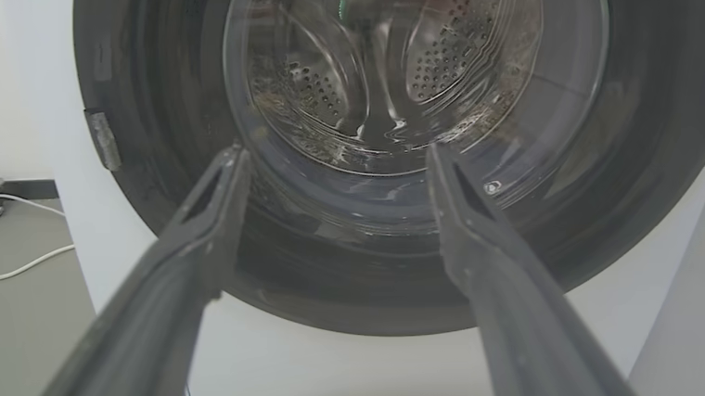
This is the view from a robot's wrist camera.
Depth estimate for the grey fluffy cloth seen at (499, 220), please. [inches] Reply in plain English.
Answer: The camera can't see the grey fluffy cloth from here.
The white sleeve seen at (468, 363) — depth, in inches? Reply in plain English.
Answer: No white sleeve in view, so I can't say.
What's the depth to pixel (463, 127), in inches? Reply in plain English.
Answer: Its depth is about 17.2 inches.
